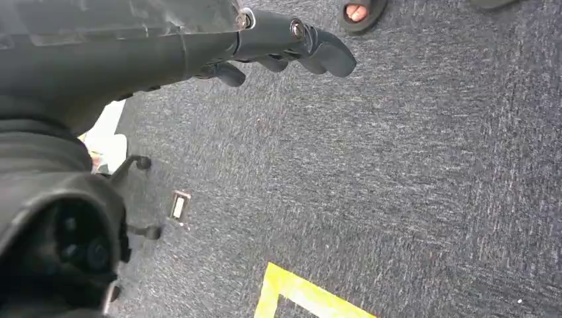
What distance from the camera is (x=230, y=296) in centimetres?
76.3

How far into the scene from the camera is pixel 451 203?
0.48 m

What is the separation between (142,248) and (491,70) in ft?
3.95

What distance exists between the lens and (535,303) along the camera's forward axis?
1.295 feet

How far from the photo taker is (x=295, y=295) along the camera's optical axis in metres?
0.64

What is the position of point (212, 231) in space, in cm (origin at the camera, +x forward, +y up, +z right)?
(85.4, -21.4, -22.1)

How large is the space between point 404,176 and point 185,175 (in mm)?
731

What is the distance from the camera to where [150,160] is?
117.0cm

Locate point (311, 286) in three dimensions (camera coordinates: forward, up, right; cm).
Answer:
(61.4, -27.4, 5.6)

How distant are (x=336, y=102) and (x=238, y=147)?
1.078ft

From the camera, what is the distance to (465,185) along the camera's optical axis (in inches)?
18.70

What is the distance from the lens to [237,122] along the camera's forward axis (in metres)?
0.87

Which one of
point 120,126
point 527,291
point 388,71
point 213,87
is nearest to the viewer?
point 527,291

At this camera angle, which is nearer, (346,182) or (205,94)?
(346,182)

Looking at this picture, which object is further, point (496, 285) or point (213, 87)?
point (213, 87)

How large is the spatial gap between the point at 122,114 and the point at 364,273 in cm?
142.4

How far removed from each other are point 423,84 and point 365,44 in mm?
178

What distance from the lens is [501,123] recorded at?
1.522 ft

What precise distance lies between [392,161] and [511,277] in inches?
10.05

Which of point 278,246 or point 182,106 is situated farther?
point 182,106

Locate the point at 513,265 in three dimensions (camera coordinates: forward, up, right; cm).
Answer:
(41.6, -15.6, 33.8)

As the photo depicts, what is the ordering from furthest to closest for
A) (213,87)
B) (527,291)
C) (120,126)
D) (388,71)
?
(120,126), (213,87), (388,71), (527,291)

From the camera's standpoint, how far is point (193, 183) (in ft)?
3.13
